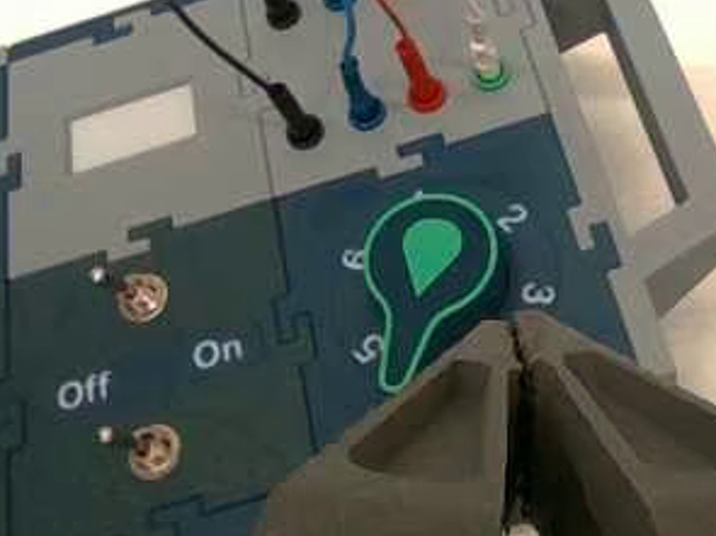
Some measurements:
<question>whats closer to the camera the point at pixel (428,275) or the spot at (241,219)</question>
<answer>point at pixel (428,275)</answer>
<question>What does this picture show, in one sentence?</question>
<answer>It shows a gripper close to a control panel with a numbered dial, toggle switches and coloured plugs.</answer>
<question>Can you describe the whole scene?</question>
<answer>A gripper's closed grey jaws reach in from the lower right over a panel of interlocking grey, dark green and dark blue pieces. The panel has a dial with a green outline and numbers around it, two metal toggle switches near the words Off and On, and black, blue and red plugs along the top. A pale surface shows around the panel's edges.</answer>
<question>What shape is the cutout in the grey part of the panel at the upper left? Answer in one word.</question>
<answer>Rectangle</answer>
<question>Which of the spot at (112,166) or the point at pixel (658,115) is the shorter distance from the camera?</question>
<answer>point at pixel (658,115)</answer>
